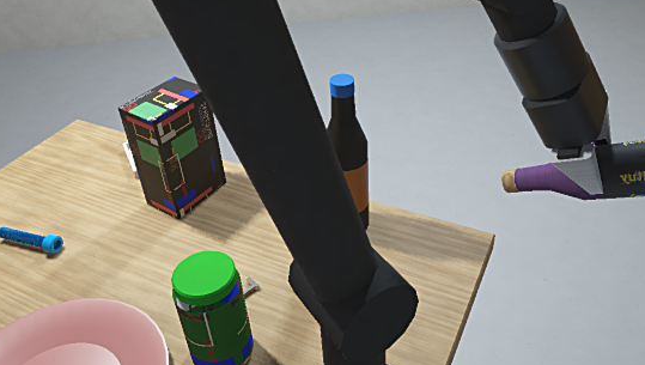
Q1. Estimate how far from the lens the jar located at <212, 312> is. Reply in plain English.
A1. In camera coordinates, the jar located at <212, 312> has a depth of 23.0 in.

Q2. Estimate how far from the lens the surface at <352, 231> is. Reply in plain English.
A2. In camera coordinates, the surface at <352, 231> has a depth of 16.0 in.

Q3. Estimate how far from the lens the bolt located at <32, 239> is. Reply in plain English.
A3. In camera coordinates, the bolt located at <32, 239> has a depth of 32.3 in.

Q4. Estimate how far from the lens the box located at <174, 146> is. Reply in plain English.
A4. In camera coordinates, the box located at <174, 146> has a depth of 31.5 in.

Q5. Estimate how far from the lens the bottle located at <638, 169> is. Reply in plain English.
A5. In camera coordinates, the bottle located at <638, 169> has a depth of 23.1 in.

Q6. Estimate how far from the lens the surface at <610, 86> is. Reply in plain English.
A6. In camera coordinates, the surface at <610, 86> has a depth of 102.3 in.

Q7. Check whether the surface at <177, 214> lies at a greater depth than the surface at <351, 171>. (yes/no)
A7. yes

